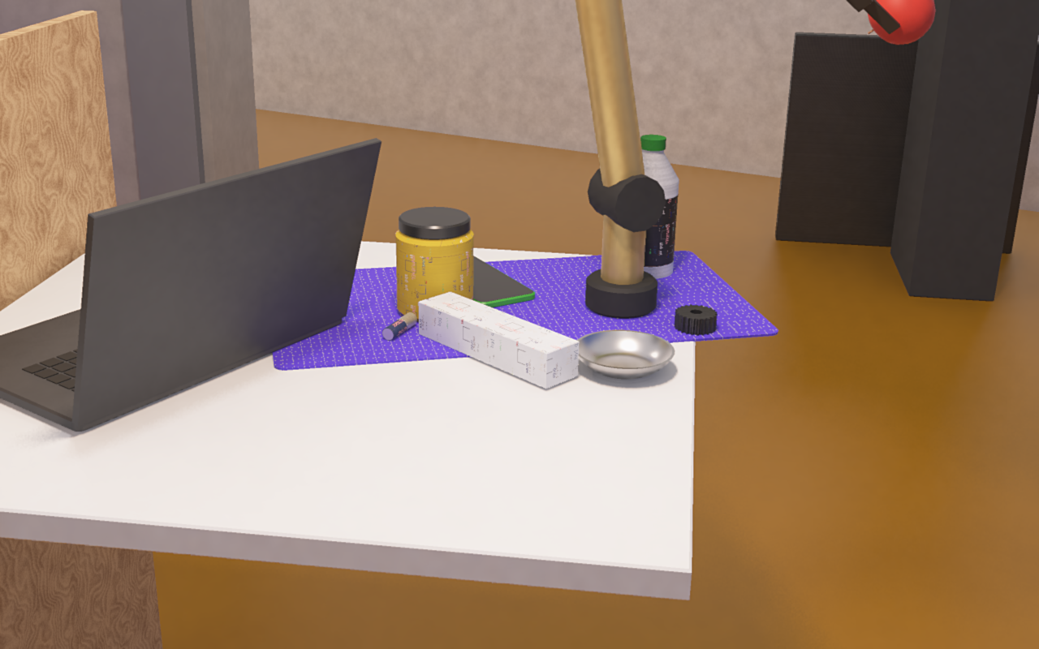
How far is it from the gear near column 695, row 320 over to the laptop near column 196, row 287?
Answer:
0.52 m.
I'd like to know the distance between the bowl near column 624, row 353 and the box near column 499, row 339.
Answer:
0.14 m.
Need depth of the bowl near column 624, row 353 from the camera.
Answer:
1.28 m.
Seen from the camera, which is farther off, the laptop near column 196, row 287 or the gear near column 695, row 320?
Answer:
The gear.
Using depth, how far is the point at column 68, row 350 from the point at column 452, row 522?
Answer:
0.49 m.
